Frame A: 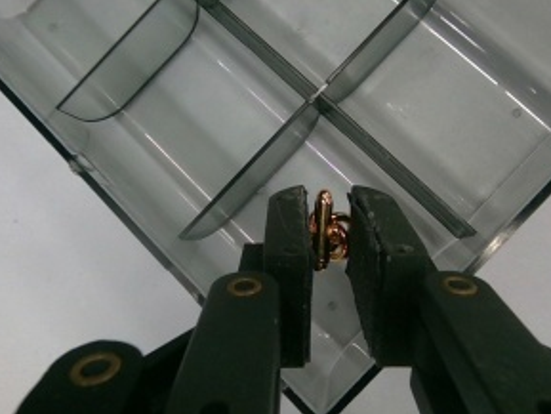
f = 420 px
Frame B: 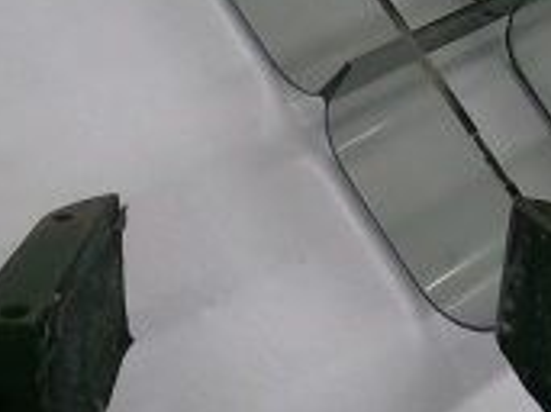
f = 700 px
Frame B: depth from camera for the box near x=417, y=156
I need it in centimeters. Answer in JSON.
{"value_cm": 16.7}
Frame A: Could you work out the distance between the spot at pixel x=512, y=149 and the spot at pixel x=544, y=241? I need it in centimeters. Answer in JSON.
{"value_cm": 3.2}
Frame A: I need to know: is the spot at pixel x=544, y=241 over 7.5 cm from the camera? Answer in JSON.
{"value": true}
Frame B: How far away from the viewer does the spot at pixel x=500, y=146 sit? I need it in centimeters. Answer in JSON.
{"value_cm": 17.6}
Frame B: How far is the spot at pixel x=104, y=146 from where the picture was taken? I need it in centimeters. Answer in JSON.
{"value_cm": 14.8}
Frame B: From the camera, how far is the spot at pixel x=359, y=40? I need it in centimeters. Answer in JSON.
{"value_cm": 17.3}
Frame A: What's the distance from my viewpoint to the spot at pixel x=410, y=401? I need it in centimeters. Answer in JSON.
{"value_cm": 13.1}
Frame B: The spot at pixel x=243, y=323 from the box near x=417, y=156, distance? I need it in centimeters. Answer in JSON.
{"value_cm": 5.9}
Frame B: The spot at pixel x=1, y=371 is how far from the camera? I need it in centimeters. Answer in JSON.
{"value_cm": 6.8}
